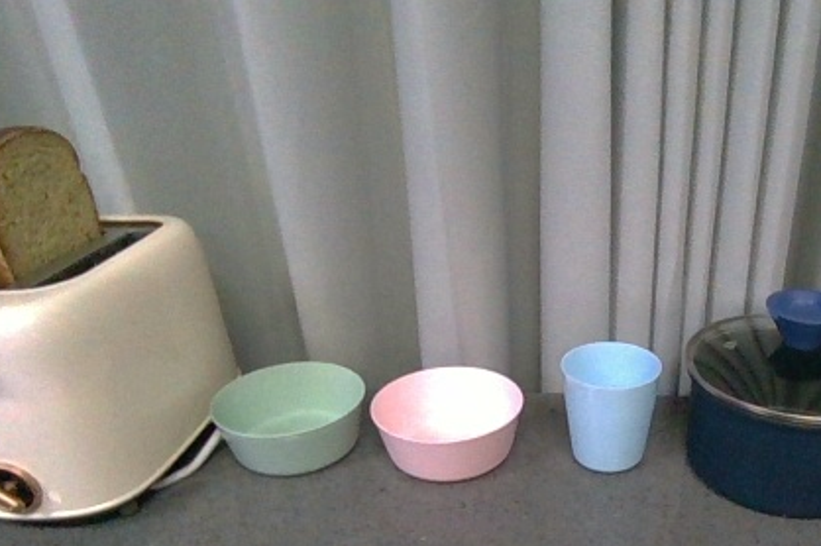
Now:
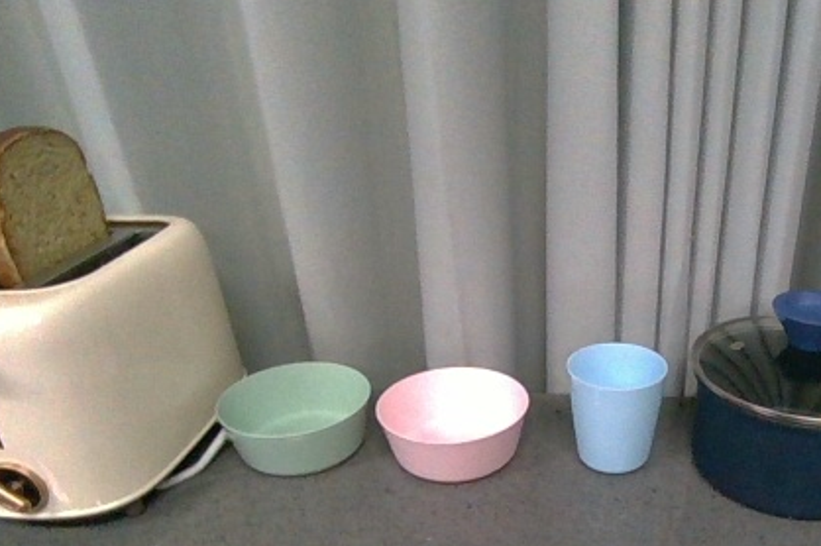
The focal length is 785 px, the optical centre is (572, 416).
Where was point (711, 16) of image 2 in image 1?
[704, 16]
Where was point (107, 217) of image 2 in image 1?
[100, 217]
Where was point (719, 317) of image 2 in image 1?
[713, 316]
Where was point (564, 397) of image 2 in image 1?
[559, 396]
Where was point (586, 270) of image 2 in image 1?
[580, 269]
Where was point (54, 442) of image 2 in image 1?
[47, 443]
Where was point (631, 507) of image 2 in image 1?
[625, 506]
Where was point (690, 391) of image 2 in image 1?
[684, 390]
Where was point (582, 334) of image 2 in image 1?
[576, 334]
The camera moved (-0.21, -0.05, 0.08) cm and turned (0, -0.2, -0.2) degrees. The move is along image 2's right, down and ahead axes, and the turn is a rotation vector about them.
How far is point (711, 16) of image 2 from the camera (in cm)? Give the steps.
Same point in image 1: (704, 16)
Lens distortion: small
Without the rotation = (704, 16) rotated by (0, 0.2, 0.2) degrees = (708, 16)
Shift in x = 708 - 711 = -3 px, too small to triangulate
Estimated depth: about 53.5 cm
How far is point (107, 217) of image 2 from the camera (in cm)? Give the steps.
Same point in image 1: (100, 217)
Lens distortion: small
Without the rotation = (100, 217) rotated by (0, 0.2, 0.2) degrees = (104, 216)
Shift in x = 104 - 107 = -3 px, too small to triangulate
Estimated depth: about 60.7 cm
